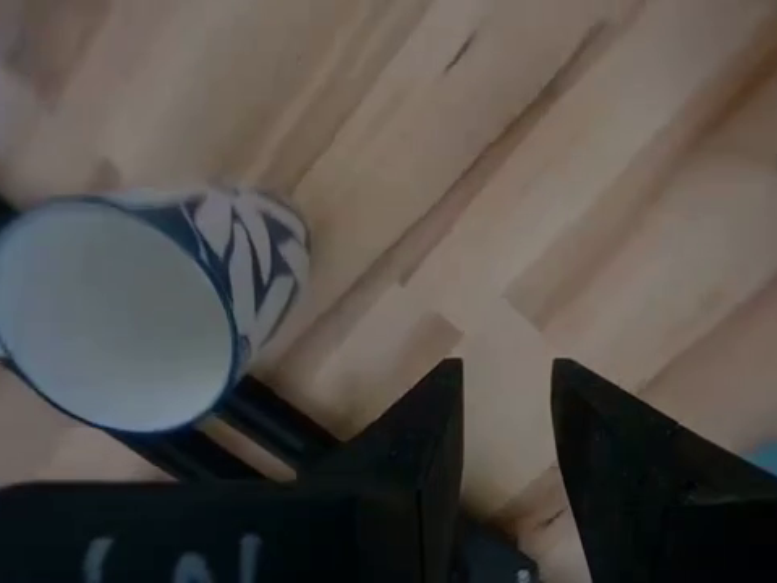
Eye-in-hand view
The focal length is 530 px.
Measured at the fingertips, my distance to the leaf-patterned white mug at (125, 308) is 13.4cm.
